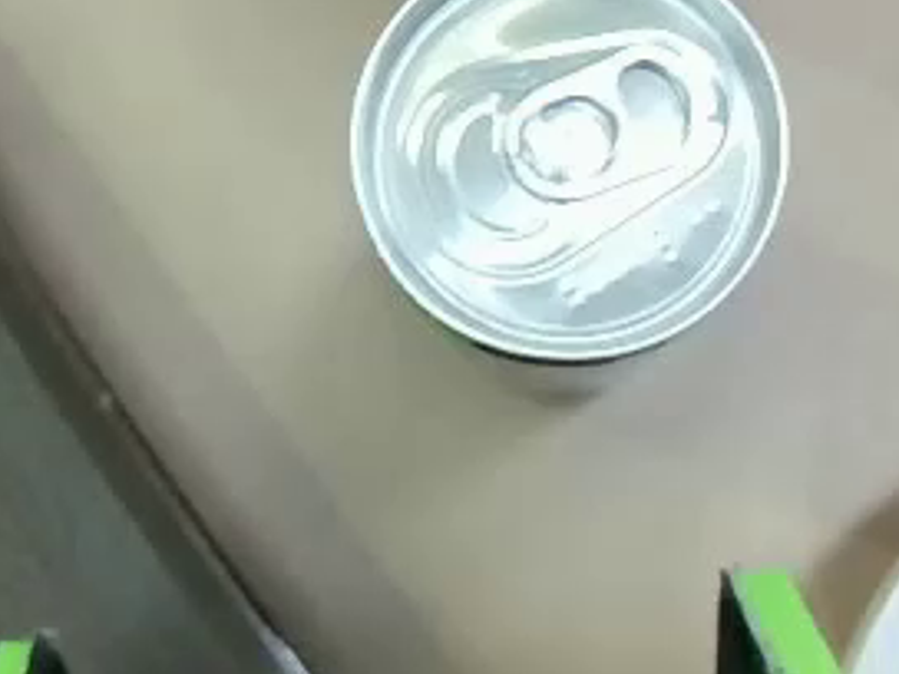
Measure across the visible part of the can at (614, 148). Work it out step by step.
Physical span ≈ 5.0 cm
Edge pixels: (351, 148), (788, 148)
Span in the image = 788 - 351 = 437 px
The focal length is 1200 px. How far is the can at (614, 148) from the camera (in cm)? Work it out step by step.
Distance from the camera = focal length × physical span / span in the image = 1200 × 5.0 / 437 = 13.7 cm
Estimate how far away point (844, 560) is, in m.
0.220
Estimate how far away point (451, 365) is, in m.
0.243
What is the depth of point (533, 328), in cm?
13.1
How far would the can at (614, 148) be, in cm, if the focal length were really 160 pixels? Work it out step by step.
Distance from the camera = focal length × physical span / span in the image = 160 × 5.0 / 437 = 1.8 cm
